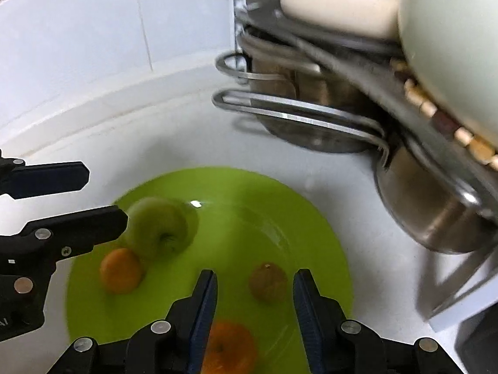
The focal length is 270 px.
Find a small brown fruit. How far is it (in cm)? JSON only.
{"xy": [268, 282], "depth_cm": 17.3}
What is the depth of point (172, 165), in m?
0.28
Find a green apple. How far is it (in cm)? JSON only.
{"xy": [158, 228], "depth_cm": 17.8}
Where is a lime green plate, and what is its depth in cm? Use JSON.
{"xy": [251, 202], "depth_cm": 23.3}
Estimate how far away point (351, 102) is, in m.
0.23
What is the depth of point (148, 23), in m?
0.28
